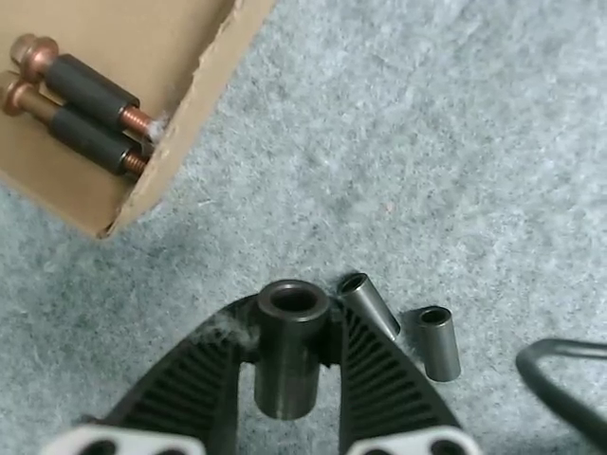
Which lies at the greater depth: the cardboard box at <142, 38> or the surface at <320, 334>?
The cardboard box at <142, 38> lies farther out.
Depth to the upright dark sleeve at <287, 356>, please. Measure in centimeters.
11.1 centimeters, roughly.
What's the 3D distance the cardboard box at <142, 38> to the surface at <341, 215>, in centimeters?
My estimate is 12.1 centimeters.
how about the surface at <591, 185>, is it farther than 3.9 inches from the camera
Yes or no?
yes
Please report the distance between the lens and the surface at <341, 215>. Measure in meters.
0.208 meters or so.
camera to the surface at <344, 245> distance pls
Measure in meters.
The depth is 0.212 meters.
